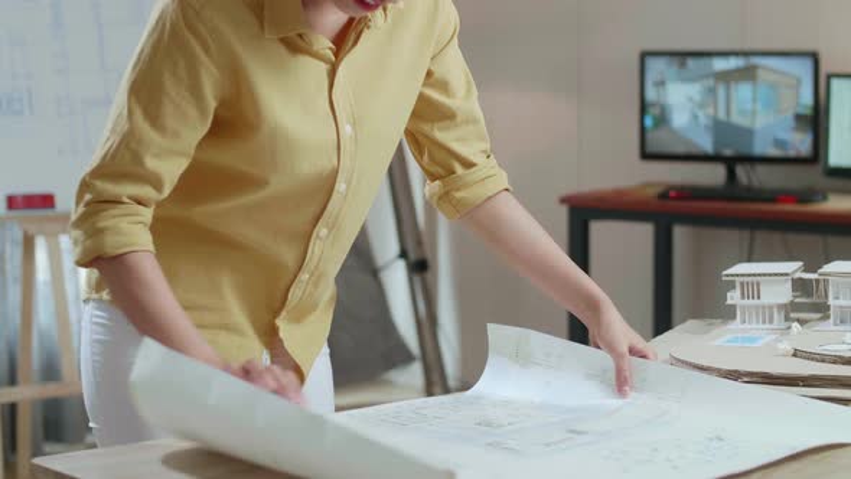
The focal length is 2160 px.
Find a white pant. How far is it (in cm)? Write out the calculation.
Position in the image: (114, 375)
Opposite edges: (82, 372), (331, 396)
Span in the image = √((331 − 82)² + (396 − 372)²) = 250 px
Actual span ≈ 41.5 cm
Distance from the camera = focal length × actual span / span in the image = 2160 × 41.5 / 250 = 358.6 cm
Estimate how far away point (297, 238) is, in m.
3.626
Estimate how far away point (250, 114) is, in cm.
349.2
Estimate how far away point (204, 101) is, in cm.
343.9
